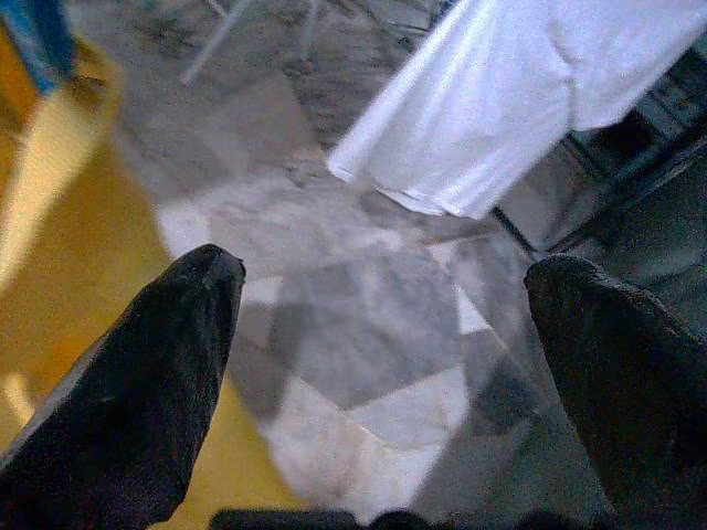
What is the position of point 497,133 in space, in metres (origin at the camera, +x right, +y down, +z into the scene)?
(0.282, -0.241, 0.849)

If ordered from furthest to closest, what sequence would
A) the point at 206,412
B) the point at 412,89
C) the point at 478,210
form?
the point at 478,210 > the point at 412,89 > the point at 206,412

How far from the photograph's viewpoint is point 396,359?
3.063 ft

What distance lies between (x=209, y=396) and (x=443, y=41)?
768 mm

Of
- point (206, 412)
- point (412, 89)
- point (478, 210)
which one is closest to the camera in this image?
point (206, 412)

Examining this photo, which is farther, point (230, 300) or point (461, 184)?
point (461, 184)

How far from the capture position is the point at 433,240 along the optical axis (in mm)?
1163

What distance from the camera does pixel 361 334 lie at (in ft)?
3.05

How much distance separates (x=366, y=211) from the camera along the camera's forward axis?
111.1 centimetres

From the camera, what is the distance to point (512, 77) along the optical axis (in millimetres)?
766

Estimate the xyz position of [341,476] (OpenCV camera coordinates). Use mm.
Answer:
(-14, 382, 780)

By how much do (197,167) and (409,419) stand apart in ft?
2.25

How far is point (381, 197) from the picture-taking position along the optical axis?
1.16m

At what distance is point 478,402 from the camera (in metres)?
0.96

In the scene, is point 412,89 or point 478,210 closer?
point 412,89

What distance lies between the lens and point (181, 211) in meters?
0.90

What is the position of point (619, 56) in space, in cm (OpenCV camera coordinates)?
(44.9, -33.7, 73.6)

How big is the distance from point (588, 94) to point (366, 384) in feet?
2.21

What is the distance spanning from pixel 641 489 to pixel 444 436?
89.8 cm

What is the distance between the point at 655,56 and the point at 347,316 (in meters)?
0.71

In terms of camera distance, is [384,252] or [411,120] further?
[384,252]

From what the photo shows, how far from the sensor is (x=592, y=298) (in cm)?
7.8

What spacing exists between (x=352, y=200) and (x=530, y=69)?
1.642 feet
